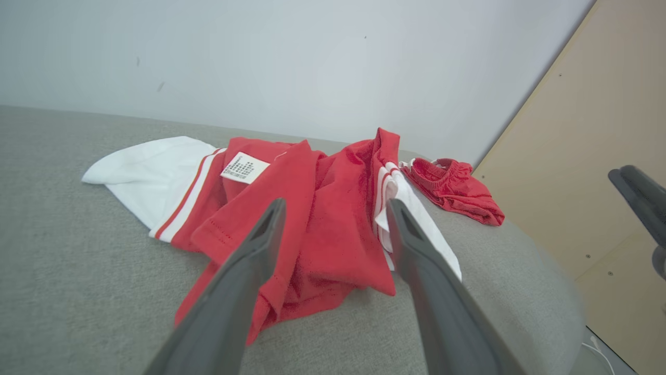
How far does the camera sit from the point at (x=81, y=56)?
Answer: approx. 13.2 inches
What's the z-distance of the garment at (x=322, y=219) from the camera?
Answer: approx. 7.3 inches
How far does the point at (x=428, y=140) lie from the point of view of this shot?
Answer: approx. 32.7 inches
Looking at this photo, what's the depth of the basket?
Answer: I can't spot any basket.
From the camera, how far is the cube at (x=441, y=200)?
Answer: I don't see the cube anywhere in the frame.
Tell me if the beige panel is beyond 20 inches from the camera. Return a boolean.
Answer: true
